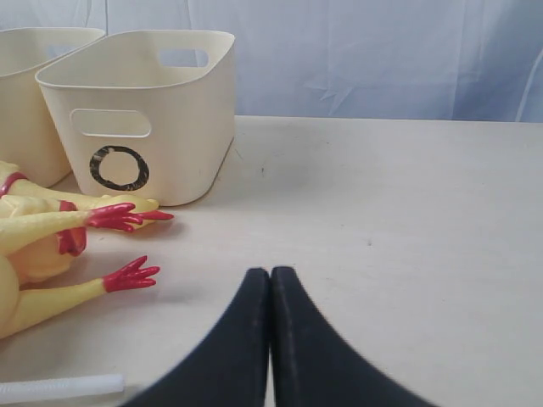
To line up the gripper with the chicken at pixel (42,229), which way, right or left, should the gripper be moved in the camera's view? left
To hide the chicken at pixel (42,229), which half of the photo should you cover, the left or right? left
